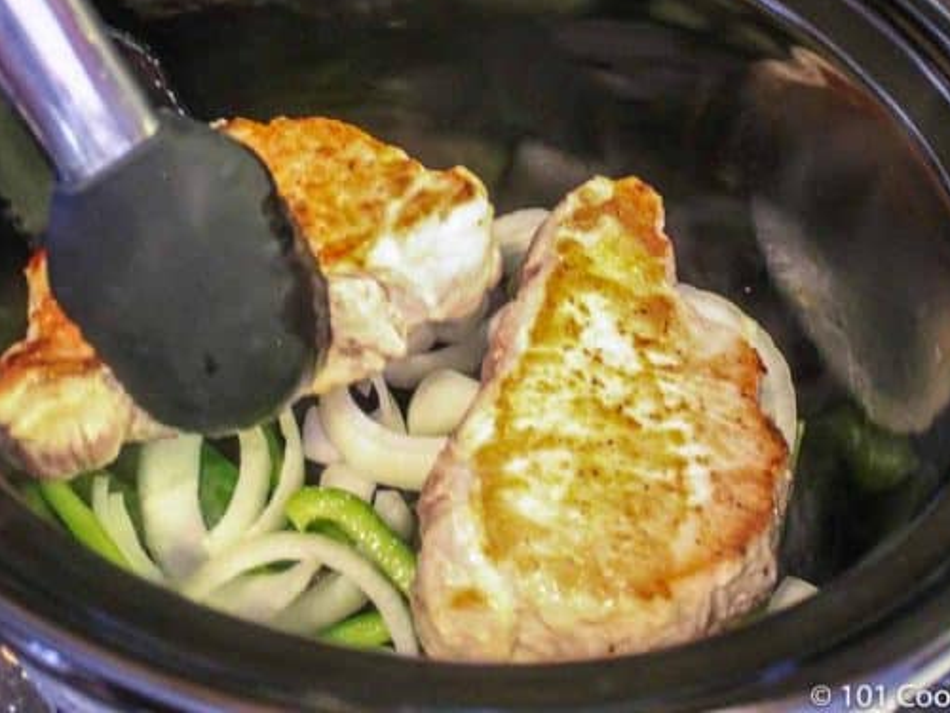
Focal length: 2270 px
- What's the depth to the green pepper strip @ (354, 529) (cm)? A rough figure will do.
- Roughly 55 centimeters
- What is the distance between the camera and the point at (751, 523) (cm)? A rough figure will do.
- Roughly 52 centimeters
- Check whether the distance from the camera to the seared pork chop @ (354, 244) is below 30 centimeters. Return a boolean.
- False
- Distance of the sliced onion @ (322, 556) from the lens (cm)? A rough figure will do.
- Roughly 54 centimeters
- how far is the point at (303, 18) from the green pepper strip @ (354, 529) in real life
Measure in cm. A rough figure will do.
- Roughly 13 centimeters
- Can you estimate how far the seared pork chop @ (354, 244) is from the sliced onion @ (322, 556) (cm)? A rough figure will do.
- Roughly 8 centimeters
- So how far away from us is the point at (303, 18) in this picture (cm)? A rough figure will do.
- Roughly 58 centimeters
